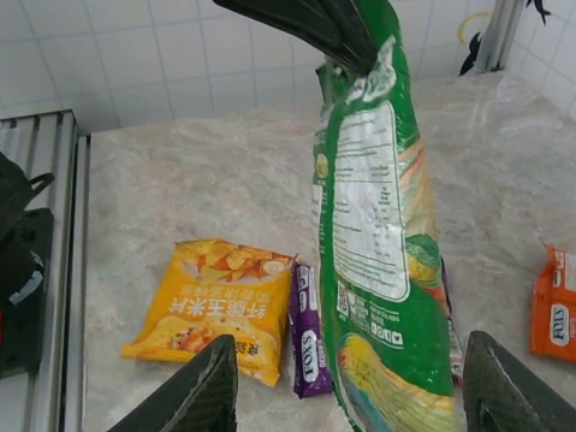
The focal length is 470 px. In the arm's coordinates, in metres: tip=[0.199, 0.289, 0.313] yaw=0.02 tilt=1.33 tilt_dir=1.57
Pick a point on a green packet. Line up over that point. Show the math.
Green packet: pixel (381, 293)
Going straight down, the gripper lands: below the picture
Error right in the picture ≈ 0.011 m
Error up in the picture ≈ 0.038 m
Picture right, in the arm's axes = (cos(yaw), sin(yaw)) = (cos(0.02), sin(0.02)) = (1.000, 0.020)
Picture up, in the arm's axes = (-sin(yaw), cos(yaw)) = (-0.020, 1.000)
Move = error right · picture right + error up · picture up = 0.011 · (1.000, 0.020) + 0.038 · (-0.020, 1.000) = (0.010, 0.038) m
New position = tip + move = (0.199, 0.289) + (0.010, 0.038) = (0.209, 0.327) m
Length of the move = √(0.010² + 0.038²) = 0.039 m
Lined up before moving (within 0.02 m)? 0.039 ≥ 0.02, so no
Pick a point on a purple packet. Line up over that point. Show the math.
Purple packet: pixel (312, 380)
Going straight down, the gripper lands: below the picture
Error right in the picture ≈ -0.016 m
Error up in the picture ≈ 0.142 m
Picture right, in the arm's axes = (cos(yaw), sin(yaw)) = (cos(0.02), sin(0.02)) = (1.000, 0.020)
Picture up, in the arm's axes = (-sin(yaw), cos(yaw)) = (-0.020, 1.000)
Move = error right · picture right + error up · picture up = -0.016 · (1.000, 0.020) + 0.142 · (-0.020, 1.000) = (-0.019, 0.142) m
New position = tip + move = (0.199, 0.289) + (-0.019, 0.142) = (0.180, 0.431) m
Length of the move = √((-0.019)² + 0.142²) = 0.143 m
Lined up before moving (within 0.02 m)? 0.143 ≥ 0.02, so no
